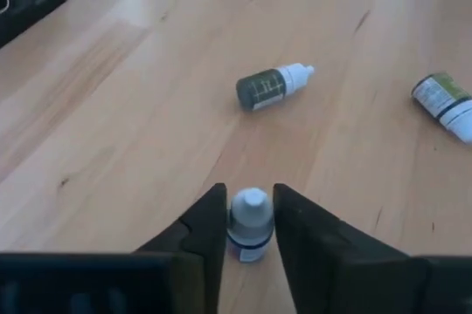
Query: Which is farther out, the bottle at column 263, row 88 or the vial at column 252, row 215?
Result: The bottle.
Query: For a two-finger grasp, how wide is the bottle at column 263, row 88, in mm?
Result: 18 millimeters.
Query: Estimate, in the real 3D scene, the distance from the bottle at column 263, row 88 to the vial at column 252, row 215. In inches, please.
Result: 3.5 inches.
